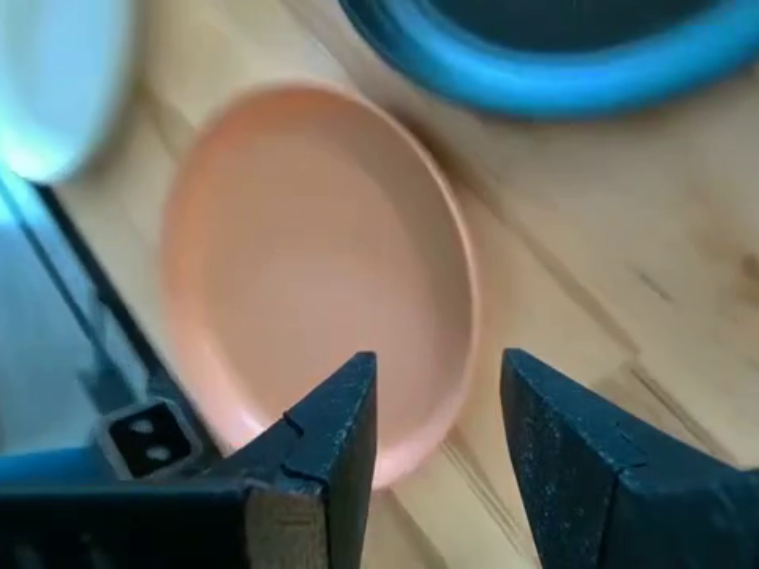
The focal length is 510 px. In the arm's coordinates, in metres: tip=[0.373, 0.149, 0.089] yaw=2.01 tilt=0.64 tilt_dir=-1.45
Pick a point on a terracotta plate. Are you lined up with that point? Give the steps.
Terracotta plate: pixel (320, 269)
Going straight down, the gripper lands at: (573, 301)
Gap right in the image ≈ -0.118 m
Gap up in the image ≈ 0.003 m
Image right, in the arm's axes = (cos(yaw), sin(yaw)) = (cos(2.01), sin(2.01)) = (-0.425, 0.905)
Image up, in the arm's axes = (-sin(yaw), cos(yaw)) = (-0.905, -0.425)
Move = gap right × image right + gap up × image up = -0.118 × (-0.425, 0.905) + 0.003 × (-0.905, -0.425) = (0.047, -0.108) m
Goal = tip + move = (0.373, 0.149) + (0.047, -0.108) = (0.420, 0.041) m
Distance to move = √(0.047² + (-0.108)²) = 0.118 m
Lined up (within 0.02 m)? 0.118 ≥ 0.02, so no
